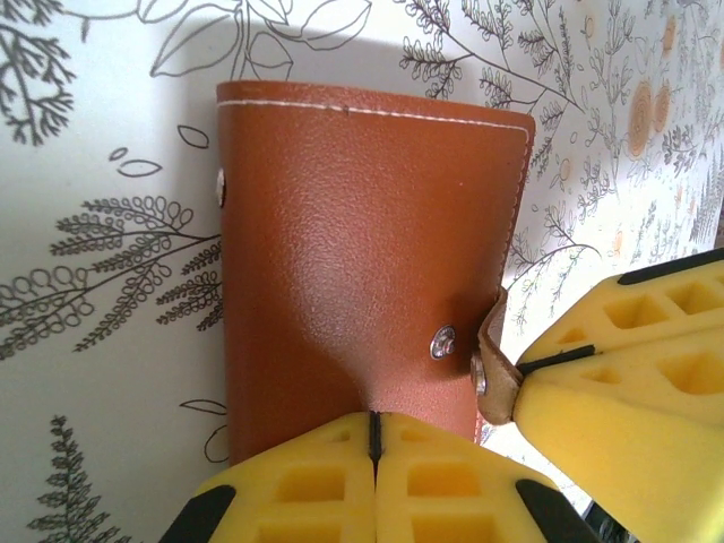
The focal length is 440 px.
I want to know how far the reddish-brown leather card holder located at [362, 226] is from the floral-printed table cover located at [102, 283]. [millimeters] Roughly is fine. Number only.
43
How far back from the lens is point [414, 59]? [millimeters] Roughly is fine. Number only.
106
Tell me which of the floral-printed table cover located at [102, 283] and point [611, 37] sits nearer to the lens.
floral-printed table cover located at [102, 283]
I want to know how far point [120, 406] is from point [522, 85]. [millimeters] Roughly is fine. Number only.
143
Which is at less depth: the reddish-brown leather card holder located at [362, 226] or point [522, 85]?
reddish-brown leather card holder located at [362, 226]
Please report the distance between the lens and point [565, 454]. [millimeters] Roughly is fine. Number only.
86
